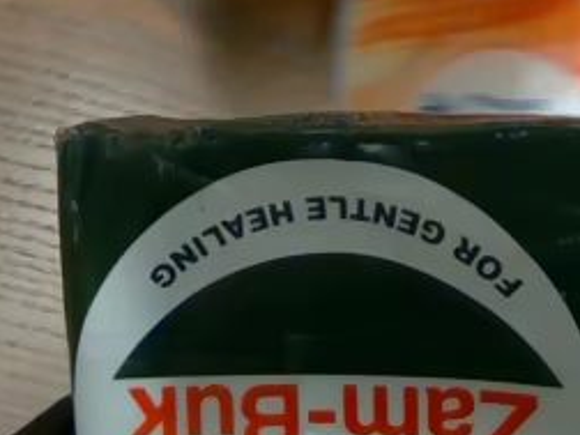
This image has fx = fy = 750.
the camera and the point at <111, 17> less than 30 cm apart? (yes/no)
yes
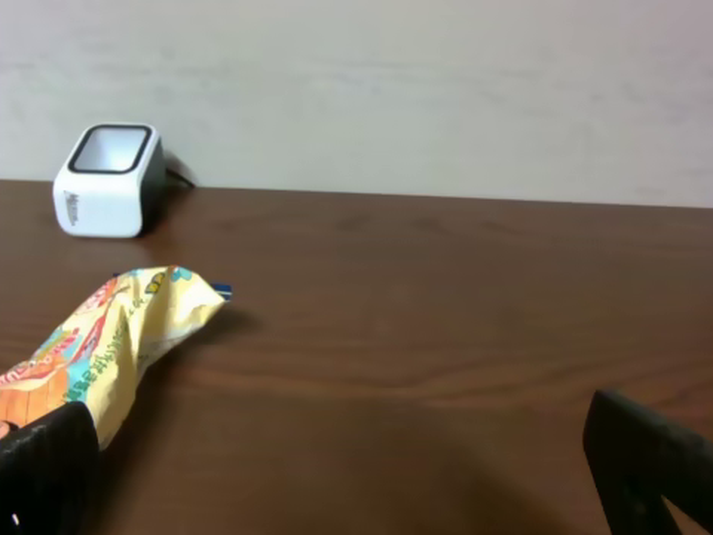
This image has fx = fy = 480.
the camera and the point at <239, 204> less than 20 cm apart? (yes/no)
no
